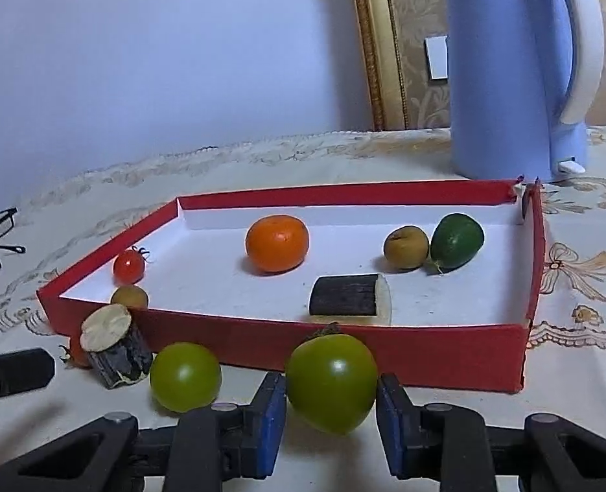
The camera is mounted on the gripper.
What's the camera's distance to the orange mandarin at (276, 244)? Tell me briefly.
32.8 centimetres.

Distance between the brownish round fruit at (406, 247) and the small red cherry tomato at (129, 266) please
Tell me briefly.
Just about 21.3 centimetres.

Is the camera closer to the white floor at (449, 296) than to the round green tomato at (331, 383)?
no

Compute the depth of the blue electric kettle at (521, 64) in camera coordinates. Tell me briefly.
The camera is 39.1 centimetres from the blue electric kettle at (521, 64).

